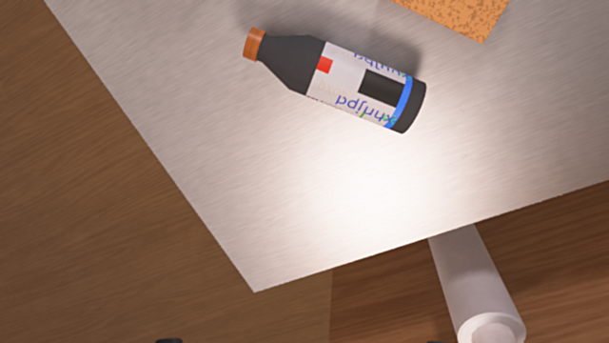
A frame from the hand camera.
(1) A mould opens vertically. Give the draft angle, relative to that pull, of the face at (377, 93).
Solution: 76°
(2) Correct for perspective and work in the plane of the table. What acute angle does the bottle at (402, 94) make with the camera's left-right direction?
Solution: 21°
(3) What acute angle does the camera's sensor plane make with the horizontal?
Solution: 28°
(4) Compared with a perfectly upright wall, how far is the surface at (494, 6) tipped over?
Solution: 90°
